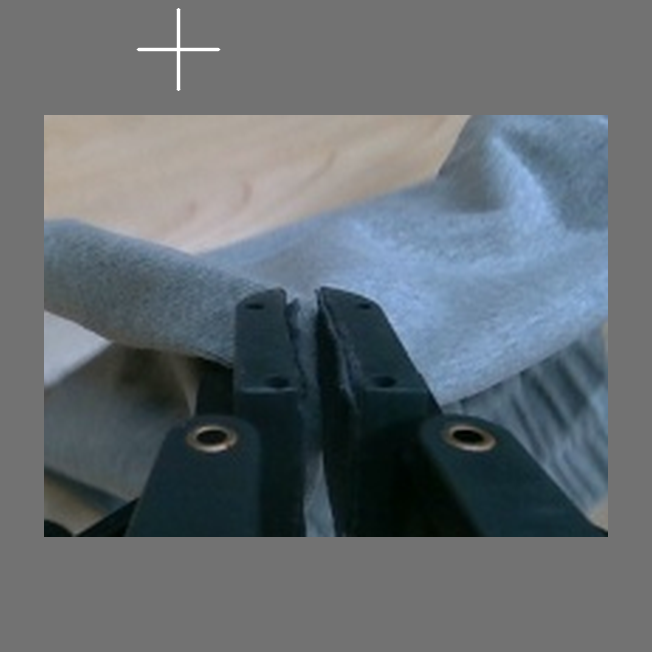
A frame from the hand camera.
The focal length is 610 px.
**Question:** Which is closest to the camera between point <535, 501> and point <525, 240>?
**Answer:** point <535, 501>

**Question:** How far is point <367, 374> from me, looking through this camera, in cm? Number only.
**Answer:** 8.2

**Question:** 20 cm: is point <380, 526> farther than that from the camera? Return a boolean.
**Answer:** False

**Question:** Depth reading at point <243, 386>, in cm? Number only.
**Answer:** 7.9

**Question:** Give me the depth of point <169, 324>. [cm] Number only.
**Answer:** 12.1

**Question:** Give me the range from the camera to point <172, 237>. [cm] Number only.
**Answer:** 25.1

